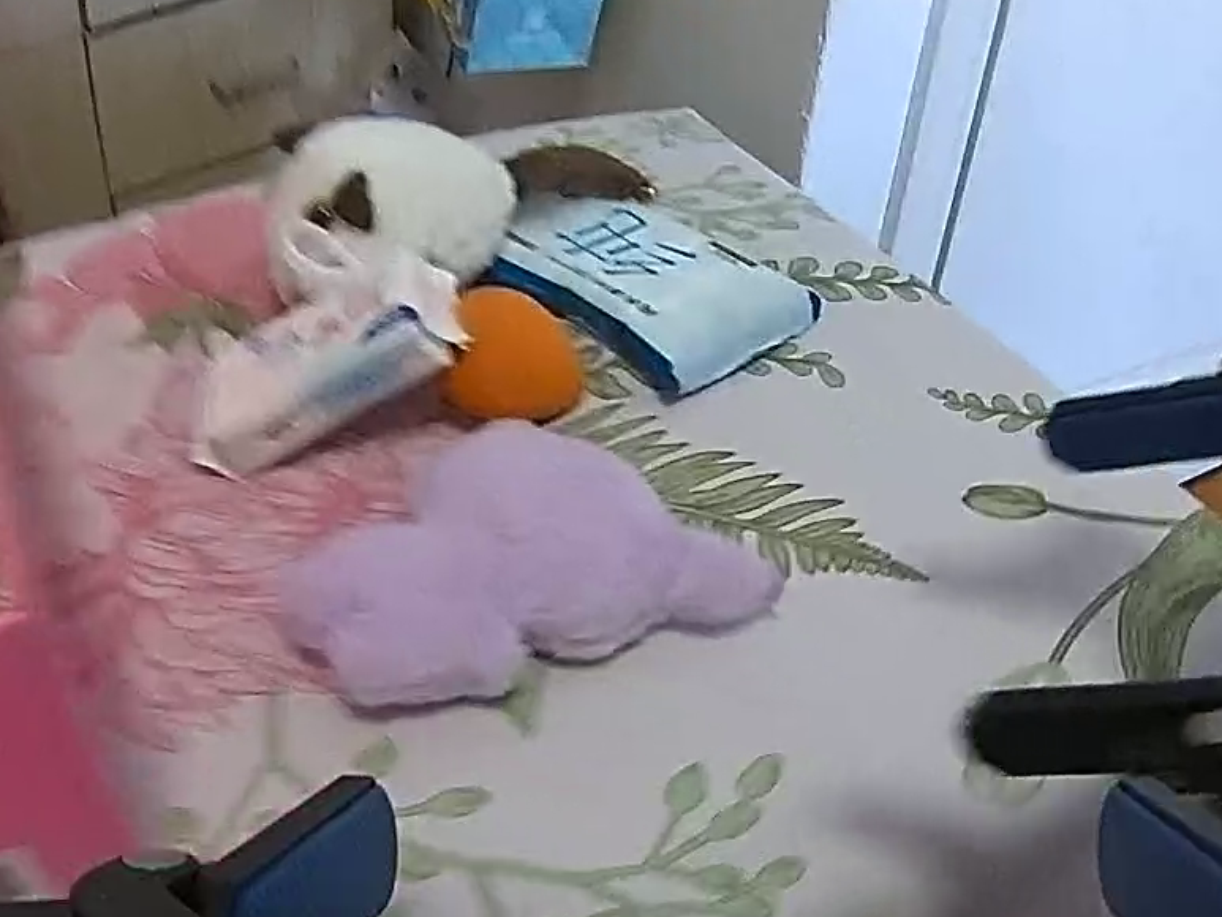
1. If the items were listed from top to bottom as they appear in the image, would the purple plush come after the orange ball?
yes
2. If you read the image row by row starting at the top edge, which of the orange ball or the purple plush comes up first?
the orange ball
